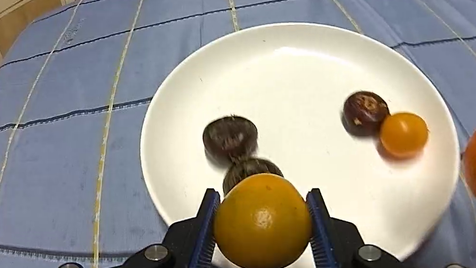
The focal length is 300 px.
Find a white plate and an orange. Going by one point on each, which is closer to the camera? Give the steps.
White plate: pixel (285, 76), depth: about 29.1 cm
Orange: pixel (261, 226), depth: about 9.2 cm
Compare the depths: 9.2 < 29.1
Closer to the camera: orange
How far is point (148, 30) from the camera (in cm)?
39.2
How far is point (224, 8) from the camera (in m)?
0.41
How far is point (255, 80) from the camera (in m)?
0.29
